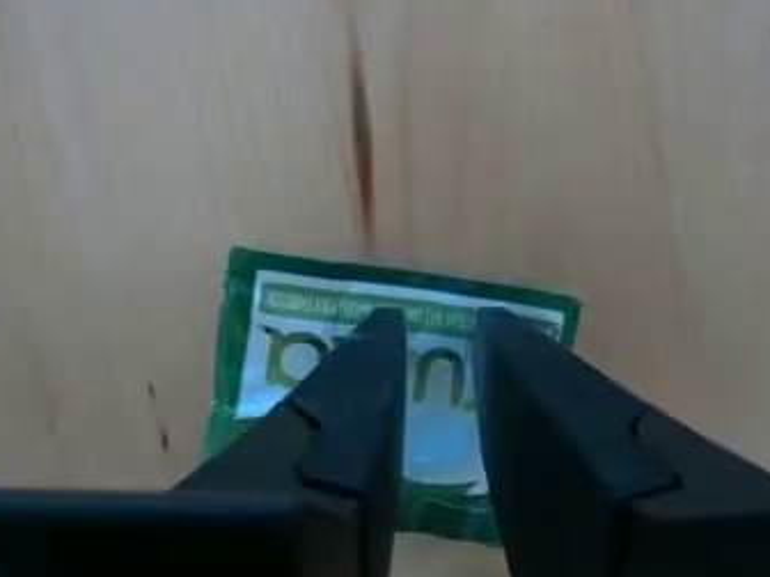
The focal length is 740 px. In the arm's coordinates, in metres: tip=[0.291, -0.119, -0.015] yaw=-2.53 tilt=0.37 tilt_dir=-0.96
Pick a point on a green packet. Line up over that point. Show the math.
Green packet: pixel (296, 298)
Spot straight below the gripper: (414, 342)
Offset right in the image ≈ -0.016 m
Offset up in the image ≈ 0.008 m
Image right, in the arm's axes = (cos(yaw), sin(yaw)) = (cos(-2.53), sin(-2.53)) = (-0.819, -0.574)
Image up, in the arm's axes = (-sin(yaw), cos(yaw)) = (0.574, -0.819)
Move = offset right × image right + offset up × image up = -0.016 × (-0.819, -0.574) + 0.008 × (0.574, -0.819) = (0.018, 0.003) m
Target = tip + move = (0.291, -0.119) + (0.018, 0.003) = (0.309, -0.116) m
Length of the move = √(0.018² + 0.003²) = 0.018 m
Lined up already (within 0.02 m)? 0.018 < 0.02, so yes
